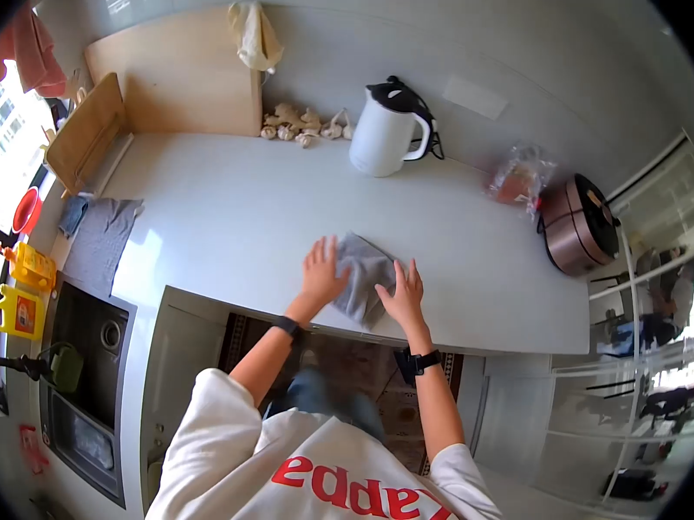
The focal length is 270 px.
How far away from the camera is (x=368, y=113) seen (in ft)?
1.889

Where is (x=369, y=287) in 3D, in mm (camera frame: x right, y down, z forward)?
(52, 61, 597)

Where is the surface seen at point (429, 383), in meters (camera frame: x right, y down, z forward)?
(0.133, 0.196, 0.380)

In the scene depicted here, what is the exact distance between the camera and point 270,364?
1.194 feet

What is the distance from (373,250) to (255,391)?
0.398m

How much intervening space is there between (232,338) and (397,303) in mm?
1062

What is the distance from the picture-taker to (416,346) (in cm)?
41.9

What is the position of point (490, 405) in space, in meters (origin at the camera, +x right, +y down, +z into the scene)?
(0.844, 0.840, 1.225)

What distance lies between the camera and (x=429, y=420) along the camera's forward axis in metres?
0.354

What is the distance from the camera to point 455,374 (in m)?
1.309

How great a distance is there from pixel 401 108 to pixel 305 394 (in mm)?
702

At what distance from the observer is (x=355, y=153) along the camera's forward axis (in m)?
0.704

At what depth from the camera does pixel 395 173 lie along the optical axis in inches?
29.68

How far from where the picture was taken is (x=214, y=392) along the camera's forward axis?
27.0cm

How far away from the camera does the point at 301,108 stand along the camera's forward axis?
2.211 ft

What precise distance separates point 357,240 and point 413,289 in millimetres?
188

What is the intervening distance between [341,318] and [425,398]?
261 mm
